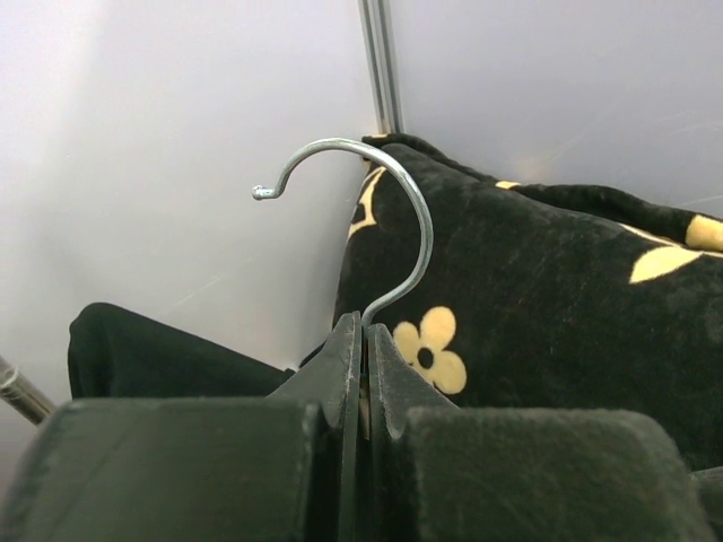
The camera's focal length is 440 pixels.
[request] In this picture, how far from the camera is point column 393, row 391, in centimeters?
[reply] Depth: 8 centimeters.
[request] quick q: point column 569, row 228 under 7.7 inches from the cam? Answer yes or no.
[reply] No.
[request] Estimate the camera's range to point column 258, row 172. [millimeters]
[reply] It's 603 millimeters away.
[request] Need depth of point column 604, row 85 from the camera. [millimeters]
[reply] 465 millimeters or so.
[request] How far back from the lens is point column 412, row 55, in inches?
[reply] 25 inches or so.
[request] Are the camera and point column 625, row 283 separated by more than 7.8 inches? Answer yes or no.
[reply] Yes.
